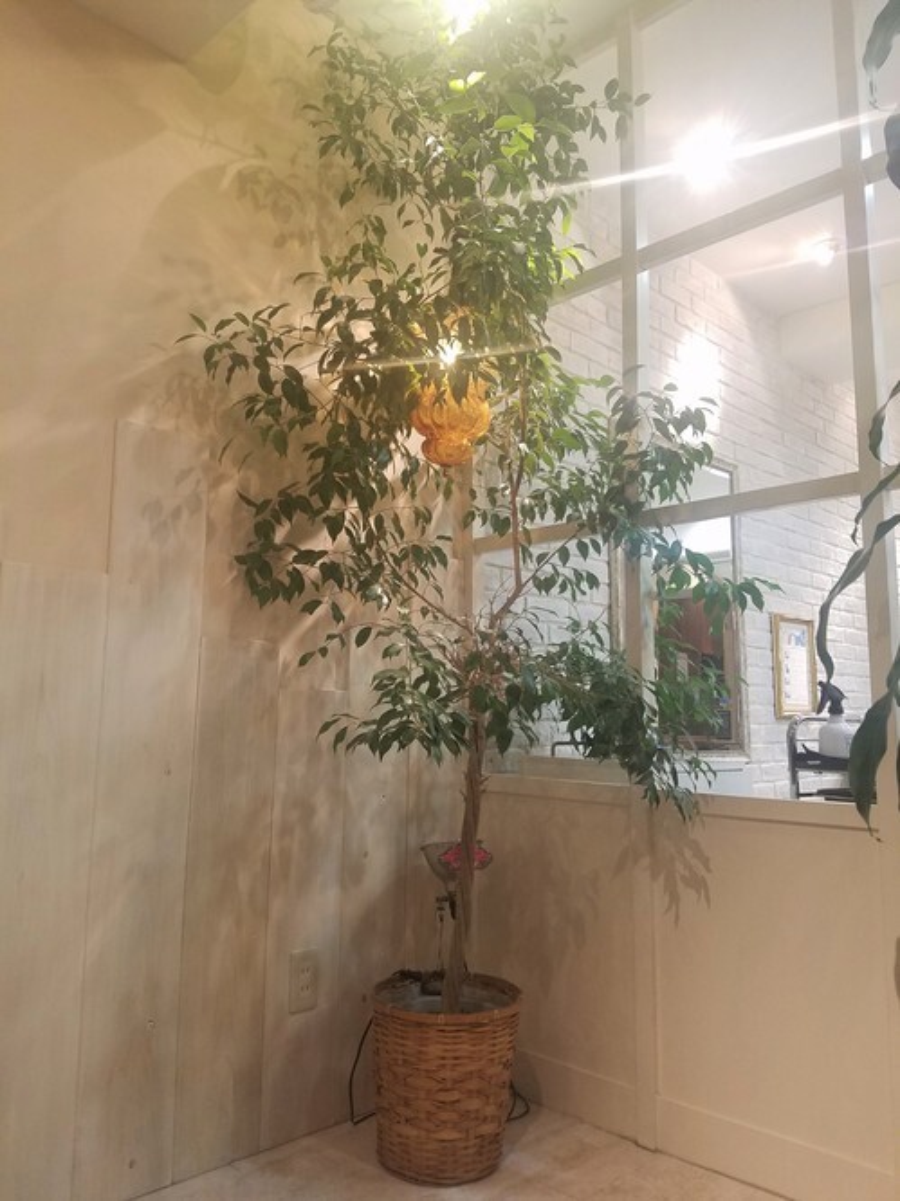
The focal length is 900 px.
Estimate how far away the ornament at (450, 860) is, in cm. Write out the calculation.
Edges: (430, 870), (484, 845)
Physical size ≈ 12.5 cm
Size in the image = √((484 − 430)² + (870 − 845)²) = 60 px
Depth = focal length × physical size / size in the image = 900 × 12.5 / 60 = 187.5 cm
